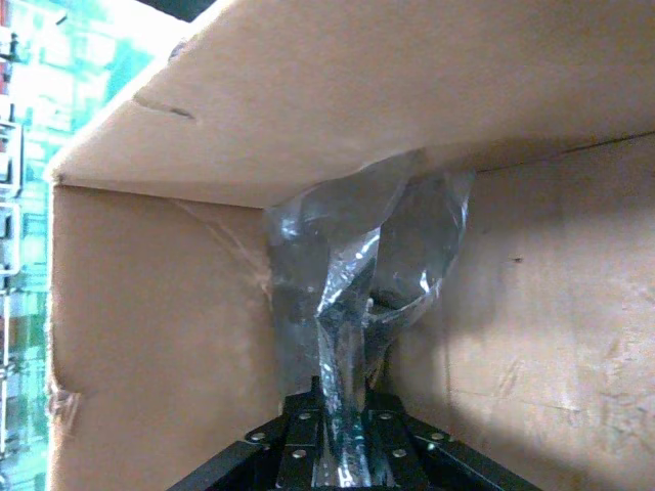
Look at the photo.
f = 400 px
Comparing how far point [28, 89] and point [89, 340] are from the camera, the farther is point [28, 89].
Of point [376, 51] and point [68, 359], the lower depth value goes to point [376, 51].
Point [256, 261] has a depth from the camera of 0.277 m.
